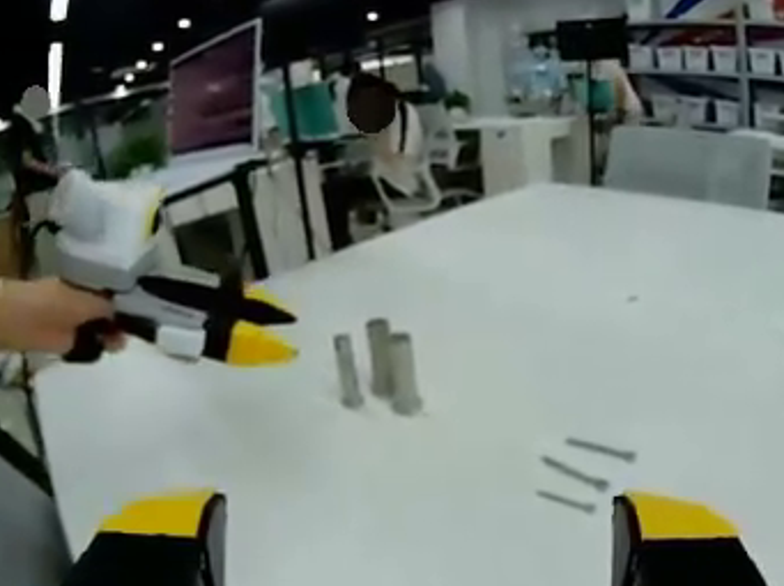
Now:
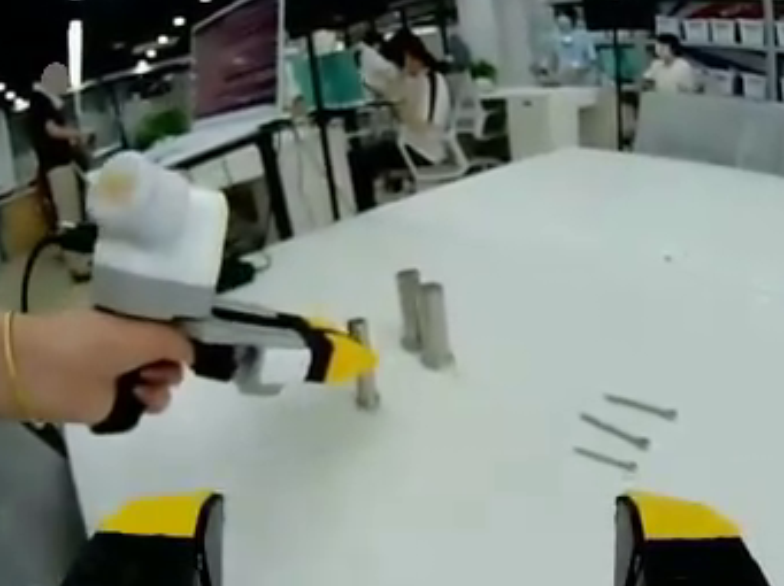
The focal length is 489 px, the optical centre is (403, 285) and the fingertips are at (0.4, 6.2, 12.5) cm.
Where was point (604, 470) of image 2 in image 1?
[565, 512]
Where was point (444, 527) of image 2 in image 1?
[416, 563]
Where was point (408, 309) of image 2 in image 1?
[378, 357]
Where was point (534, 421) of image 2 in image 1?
[500, 463]
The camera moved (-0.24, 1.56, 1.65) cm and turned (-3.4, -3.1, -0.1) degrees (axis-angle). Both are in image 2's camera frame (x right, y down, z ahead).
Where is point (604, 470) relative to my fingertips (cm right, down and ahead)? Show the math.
Same point in image 1: (565, 512)
Lens distortion: too large to triangulate
Depth: about 25.0 cm
Right of the camera: about 11.6 cm
Down from the camera: about 10.7 cm
From the fingertips = (right, down, depth) - fingertips = (11.6, 10.7, 25.0) - (0.4, 6.2, 12.5) = (11.2, 4.5, 12.5) cm
Between the fingers? no
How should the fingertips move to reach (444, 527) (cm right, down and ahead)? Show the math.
Same point in image 1: (416, 563)
Lens distortion: too large to triangulate
Depth: about 23.4 cm
Right of the camera: about 2.2 cm
Down from the camera: about 12.7 cm
From the fingertips = (right, down, depth) - fingertips = (2.2, 12.7, 23.4) - (0.4, 6.2, 12.5) = (1.8, 6.5, 10.9) cm
Between the fingers? no
